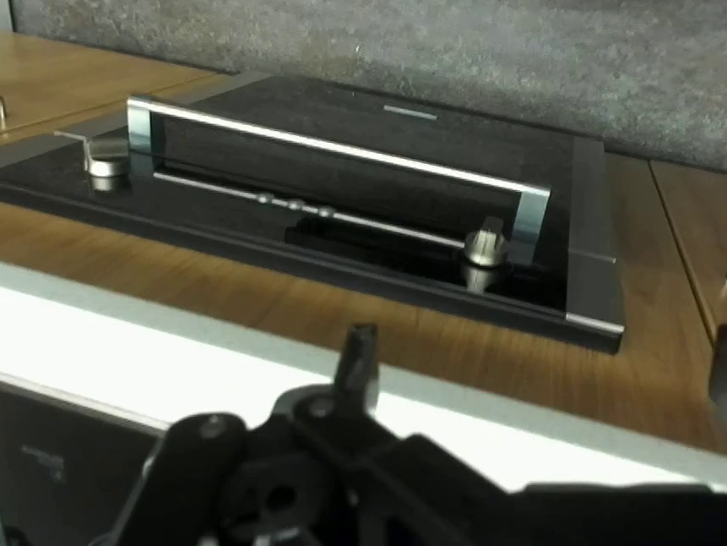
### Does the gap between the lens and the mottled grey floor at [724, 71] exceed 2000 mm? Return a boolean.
false

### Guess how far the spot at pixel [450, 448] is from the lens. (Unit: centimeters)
approx. 36.4 cm

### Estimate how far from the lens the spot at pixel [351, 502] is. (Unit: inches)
approx. 4.0 in

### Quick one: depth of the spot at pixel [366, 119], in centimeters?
approx. 89.0 cm

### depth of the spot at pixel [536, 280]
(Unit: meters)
approx. 0.509 m

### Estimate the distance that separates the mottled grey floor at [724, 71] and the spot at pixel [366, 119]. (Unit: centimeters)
approx. 60.7 cm

